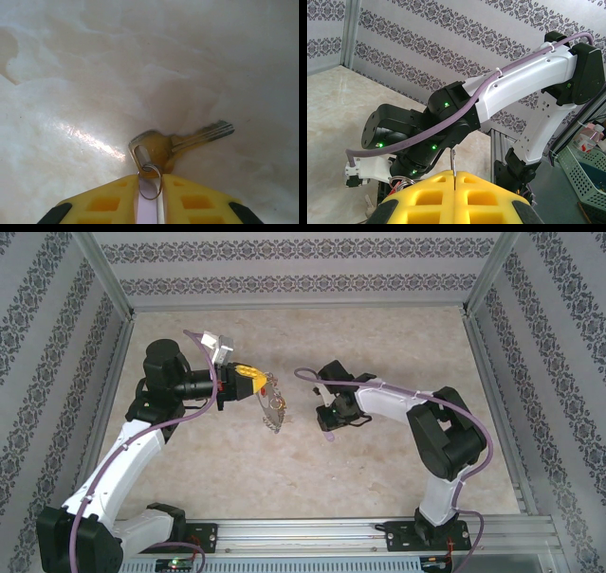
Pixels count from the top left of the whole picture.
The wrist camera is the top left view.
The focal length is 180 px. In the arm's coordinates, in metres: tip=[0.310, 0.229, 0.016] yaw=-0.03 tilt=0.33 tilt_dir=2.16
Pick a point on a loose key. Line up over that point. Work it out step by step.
Loose key: pixel (173, 144)
Where the gripper would land: (152, 177)
Error right in the image ≈ 0.010 m
Error up in the image ≈ 0.019 m
Image right, in the arm's axes = (cos(yaw), sin(yaw)) = (cos(-0.03), sin(-0.03)) = (1.000, -0.030)
Image up, in the arm's axes = (-sin(yaw), cos(yaw)) = (0.030, 1.000)
Move = error right · image right + error up · image up = 0.010 · (1.000, -0.030) + 0.019 · (0.030, 1.000) = (0.011, 0.019) m
New position = tip + move = (0.310, 0.229) + (0.011, 0.019) = (0.321, 0.248) m
Distance to move = √(0.011² + 0.019²) = 0.022 m
Lined up before moving (within 0.02 m)? 0.022 ≥ 0.02, so no
